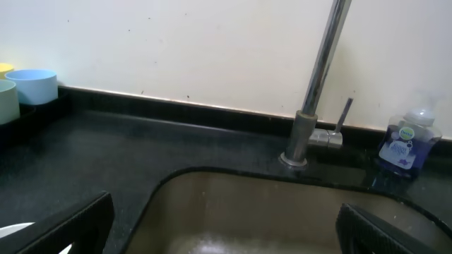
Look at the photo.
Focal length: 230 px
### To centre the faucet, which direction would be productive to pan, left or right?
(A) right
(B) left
(A)

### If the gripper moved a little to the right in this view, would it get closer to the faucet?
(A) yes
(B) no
(A)

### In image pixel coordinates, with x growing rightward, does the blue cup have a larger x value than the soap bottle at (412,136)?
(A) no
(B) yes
(A)

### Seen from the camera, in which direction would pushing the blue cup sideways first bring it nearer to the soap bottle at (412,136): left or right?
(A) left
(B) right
(B)

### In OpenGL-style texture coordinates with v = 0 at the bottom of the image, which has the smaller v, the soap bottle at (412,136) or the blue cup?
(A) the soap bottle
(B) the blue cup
(A)

